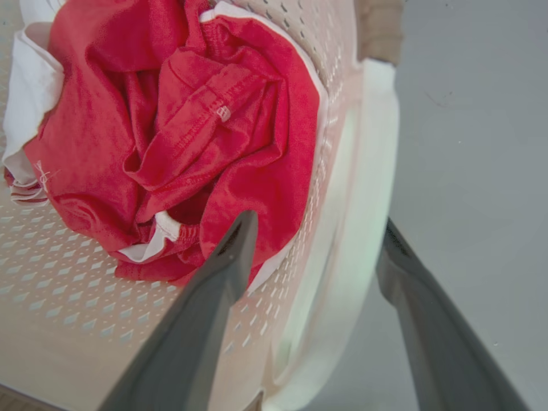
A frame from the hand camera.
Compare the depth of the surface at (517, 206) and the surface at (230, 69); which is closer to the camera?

Looks like the surface at (230, 69).

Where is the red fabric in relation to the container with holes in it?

The red fabric is inside the container with holes.

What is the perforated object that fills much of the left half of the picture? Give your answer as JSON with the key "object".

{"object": "laundry basket"}

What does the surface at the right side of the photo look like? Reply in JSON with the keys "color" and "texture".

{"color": "grey", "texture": "smooth"}

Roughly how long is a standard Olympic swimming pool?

50 metres

